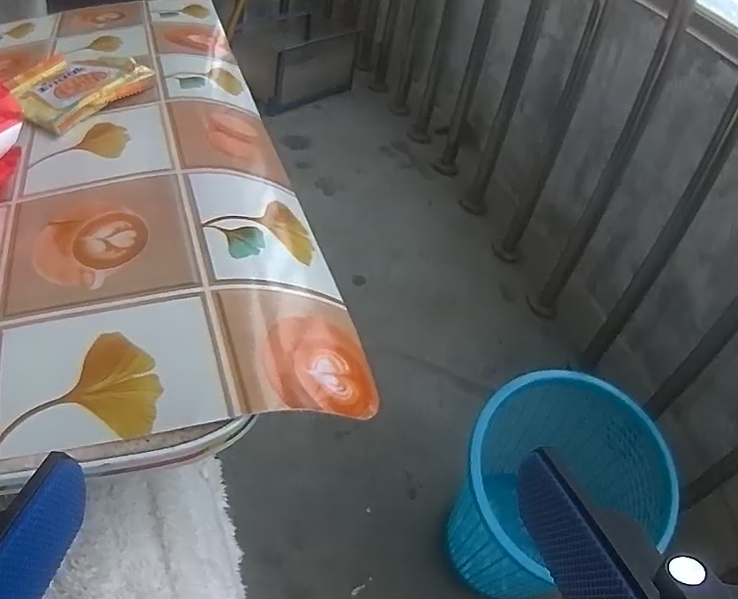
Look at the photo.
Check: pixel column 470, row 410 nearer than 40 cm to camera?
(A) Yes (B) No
B
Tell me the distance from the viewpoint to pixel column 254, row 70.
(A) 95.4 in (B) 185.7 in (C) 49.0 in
C
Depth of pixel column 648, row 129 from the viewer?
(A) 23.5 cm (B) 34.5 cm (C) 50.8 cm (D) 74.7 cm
D
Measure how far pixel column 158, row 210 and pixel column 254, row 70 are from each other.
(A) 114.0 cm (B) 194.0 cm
A
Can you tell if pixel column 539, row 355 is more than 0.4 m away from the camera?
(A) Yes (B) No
A
